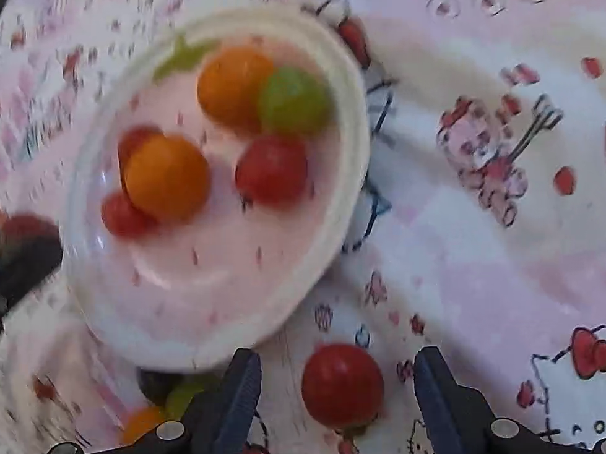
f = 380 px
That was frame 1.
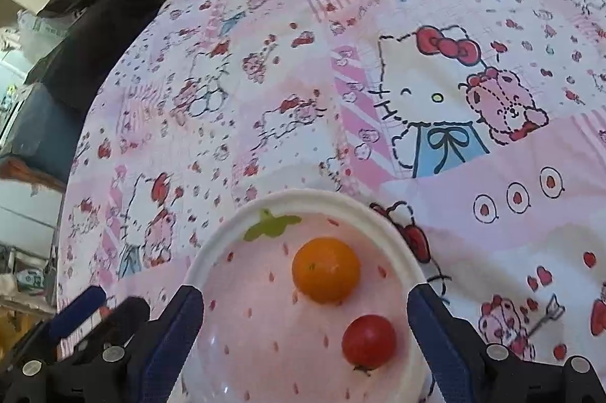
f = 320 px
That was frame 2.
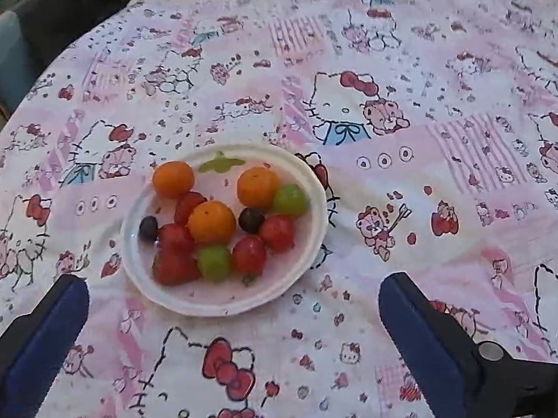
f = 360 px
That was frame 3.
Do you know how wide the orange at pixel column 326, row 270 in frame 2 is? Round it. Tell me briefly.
Something like 4 cm.

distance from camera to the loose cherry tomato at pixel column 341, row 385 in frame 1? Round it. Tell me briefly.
Estimated at 13 cm.

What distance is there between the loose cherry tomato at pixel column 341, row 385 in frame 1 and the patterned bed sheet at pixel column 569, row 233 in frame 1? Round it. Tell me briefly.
~10 cm

